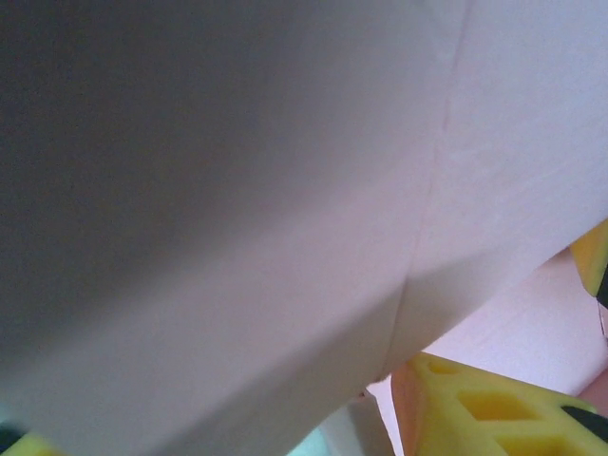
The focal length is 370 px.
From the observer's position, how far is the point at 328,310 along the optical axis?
0.063m

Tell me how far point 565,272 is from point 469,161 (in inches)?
6.25

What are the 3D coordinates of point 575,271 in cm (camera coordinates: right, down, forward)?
(13.8, 2.1, 18.4)

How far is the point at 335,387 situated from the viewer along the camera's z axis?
0.075 metres

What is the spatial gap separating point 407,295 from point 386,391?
0.086m

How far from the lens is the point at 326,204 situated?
0.173 feet

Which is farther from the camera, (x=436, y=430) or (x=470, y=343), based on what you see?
(x=470, y=343)

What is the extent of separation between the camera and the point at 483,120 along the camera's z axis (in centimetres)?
6.0

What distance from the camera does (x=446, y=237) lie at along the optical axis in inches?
2.78

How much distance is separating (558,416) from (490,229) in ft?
0.116

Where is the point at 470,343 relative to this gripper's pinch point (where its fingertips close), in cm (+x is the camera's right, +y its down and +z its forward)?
(7.7, 1.6, 7.4)

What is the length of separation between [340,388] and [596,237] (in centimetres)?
11.4

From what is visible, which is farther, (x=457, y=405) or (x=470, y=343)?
(x=470, y=343)

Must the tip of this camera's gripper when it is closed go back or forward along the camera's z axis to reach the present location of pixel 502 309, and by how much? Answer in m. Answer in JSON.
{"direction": "forward", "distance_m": 0.076}

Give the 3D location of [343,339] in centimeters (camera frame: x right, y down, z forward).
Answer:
(0.8, 2.0, 6.9)

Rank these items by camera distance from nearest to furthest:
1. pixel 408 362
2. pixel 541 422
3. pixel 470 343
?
pixel 541 422
pixel 408 362
pixel 470 343

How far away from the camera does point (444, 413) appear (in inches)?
2.45

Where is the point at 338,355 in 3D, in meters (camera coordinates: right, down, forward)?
(0.008, 0.024, 0.071)

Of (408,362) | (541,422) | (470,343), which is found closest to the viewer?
(541,422)

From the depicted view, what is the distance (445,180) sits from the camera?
6.2cm

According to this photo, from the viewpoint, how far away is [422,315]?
0.079 metres

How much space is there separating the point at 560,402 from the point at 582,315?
0.592ft

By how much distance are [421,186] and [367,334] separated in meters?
0.030

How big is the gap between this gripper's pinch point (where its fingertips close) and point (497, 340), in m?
0.127

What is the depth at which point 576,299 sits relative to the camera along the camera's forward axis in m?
0.195

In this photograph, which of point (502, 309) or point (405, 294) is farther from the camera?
point (502, 309)
